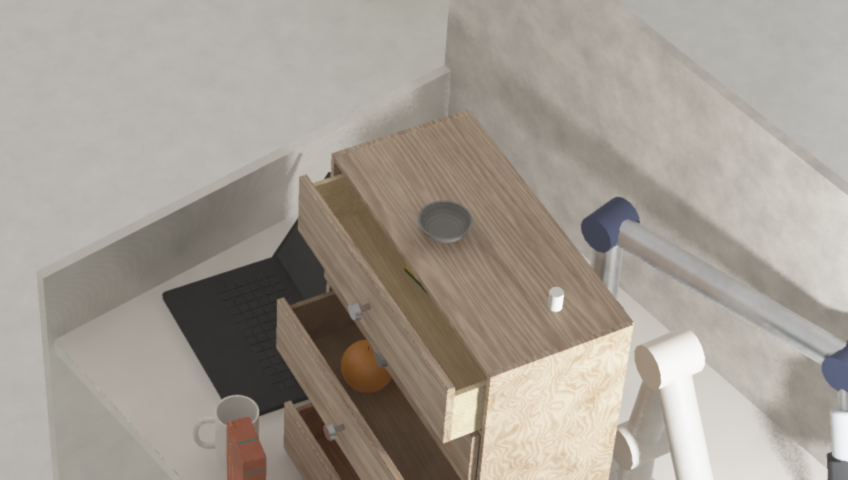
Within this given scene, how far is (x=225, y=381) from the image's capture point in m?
4.340

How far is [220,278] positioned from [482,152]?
81.1 centimetres

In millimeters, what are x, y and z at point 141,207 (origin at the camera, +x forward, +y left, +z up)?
(5906, 646, 74)

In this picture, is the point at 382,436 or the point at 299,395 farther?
the point at 299,395

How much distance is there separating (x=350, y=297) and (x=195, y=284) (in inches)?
30.43

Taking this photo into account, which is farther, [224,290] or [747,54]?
[747,54]

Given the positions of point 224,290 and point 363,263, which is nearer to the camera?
point 363,263

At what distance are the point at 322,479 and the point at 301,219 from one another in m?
0.480

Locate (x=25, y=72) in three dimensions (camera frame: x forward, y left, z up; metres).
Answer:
(6.205, 0.957, 0.402)

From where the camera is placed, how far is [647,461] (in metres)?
4.089

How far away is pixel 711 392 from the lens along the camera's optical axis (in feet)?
14.420

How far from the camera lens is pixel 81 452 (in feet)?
15.267

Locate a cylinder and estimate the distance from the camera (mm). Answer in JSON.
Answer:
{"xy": [555, 299], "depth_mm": 3618}

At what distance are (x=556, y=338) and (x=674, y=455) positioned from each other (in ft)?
1.465

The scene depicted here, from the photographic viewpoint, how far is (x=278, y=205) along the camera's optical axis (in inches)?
180.87

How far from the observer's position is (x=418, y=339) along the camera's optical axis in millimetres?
3600

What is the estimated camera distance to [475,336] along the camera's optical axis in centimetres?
359.5

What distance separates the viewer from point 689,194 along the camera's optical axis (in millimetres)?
4262
